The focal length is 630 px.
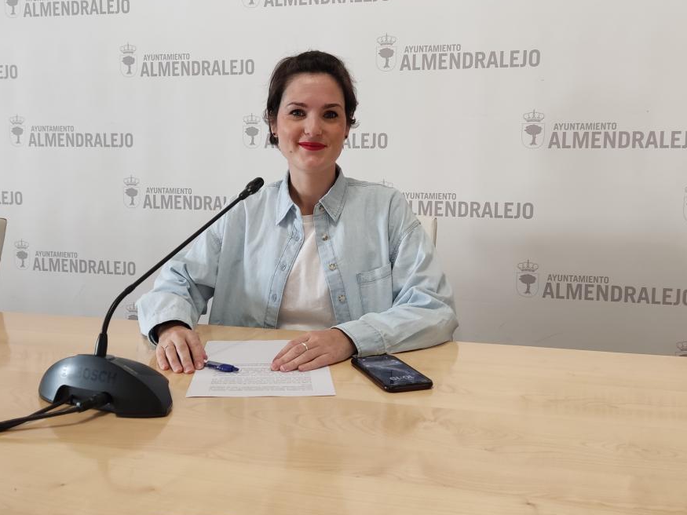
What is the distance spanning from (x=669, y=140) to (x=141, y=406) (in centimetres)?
201

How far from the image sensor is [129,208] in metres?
2.64

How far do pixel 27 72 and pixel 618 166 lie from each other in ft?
7.95

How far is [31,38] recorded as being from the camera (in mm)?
2597

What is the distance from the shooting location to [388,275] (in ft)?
4.96

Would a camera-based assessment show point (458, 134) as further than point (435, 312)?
Yes

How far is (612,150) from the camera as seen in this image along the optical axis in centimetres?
223

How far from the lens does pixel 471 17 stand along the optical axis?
2252 millimetres

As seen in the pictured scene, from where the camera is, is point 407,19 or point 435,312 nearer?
point 435,312

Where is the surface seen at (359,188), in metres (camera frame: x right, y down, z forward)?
(0.04, -0.18, 1.60)

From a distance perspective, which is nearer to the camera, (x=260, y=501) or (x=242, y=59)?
(x=260, y=501)

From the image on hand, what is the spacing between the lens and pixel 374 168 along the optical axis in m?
2.42

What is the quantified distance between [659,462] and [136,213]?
228 cm

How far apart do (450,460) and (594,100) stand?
1798 millimetres

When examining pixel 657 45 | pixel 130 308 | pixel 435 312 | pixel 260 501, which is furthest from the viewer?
pixel 130 308

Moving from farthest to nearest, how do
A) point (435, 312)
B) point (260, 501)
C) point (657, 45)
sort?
point (657, 45)
point (435, 312)
point (260, 501)

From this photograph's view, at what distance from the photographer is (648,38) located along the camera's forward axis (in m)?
2.15

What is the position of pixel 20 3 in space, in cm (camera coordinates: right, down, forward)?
(-140, -110, 259)

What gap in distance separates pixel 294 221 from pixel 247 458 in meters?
0.84

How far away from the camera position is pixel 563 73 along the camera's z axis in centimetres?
222

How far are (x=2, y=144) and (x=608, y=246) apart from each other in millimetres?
2542

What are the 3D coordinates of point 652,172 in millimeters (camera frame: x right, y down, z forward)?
(1064, -298, 2226)

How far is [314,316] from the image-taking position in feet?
4.97
